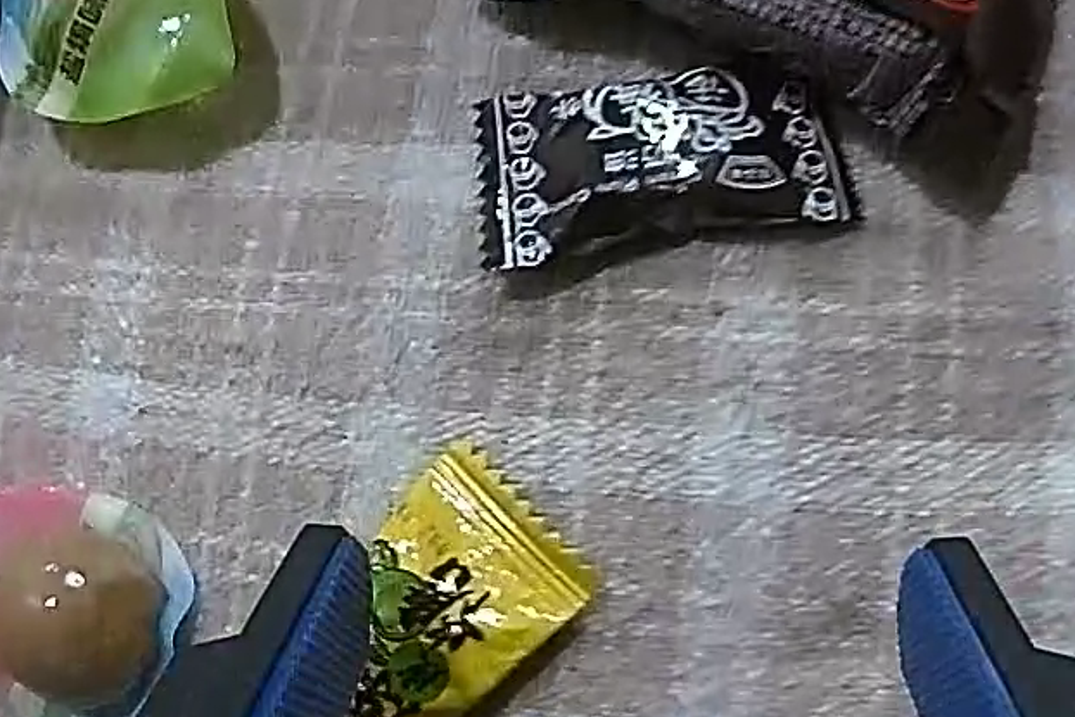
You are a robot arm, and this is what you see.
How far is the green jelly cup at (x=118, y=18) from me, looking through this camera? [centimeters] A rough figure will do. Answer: 15 cm
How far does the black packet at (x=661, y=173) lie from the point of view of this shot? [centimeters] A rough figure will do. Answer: 14 cm
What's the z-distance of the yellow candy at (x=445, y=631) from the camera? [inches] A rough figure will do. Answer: 5 in
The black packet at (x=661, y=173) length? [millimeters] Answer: 50 mm
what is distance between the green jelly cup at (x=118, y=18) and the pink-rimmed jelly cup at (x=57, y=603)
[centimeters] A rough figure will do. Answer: 9 cm
